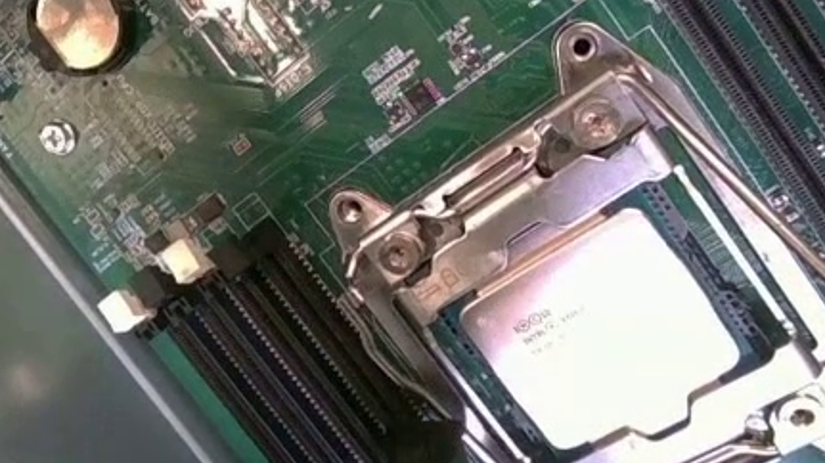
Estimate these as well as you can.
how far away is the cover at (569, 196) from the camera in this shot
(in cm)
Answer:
14.0 cm.
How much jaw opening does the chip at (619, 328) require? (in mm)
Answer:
42 mm.
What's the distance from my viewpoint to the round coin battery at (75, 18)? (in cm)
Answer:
15.6 cm.
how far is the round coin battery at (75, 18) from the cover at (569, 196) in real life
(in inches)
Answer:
4.2 in.
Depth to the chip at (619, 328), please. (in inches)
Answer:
5.7 in.
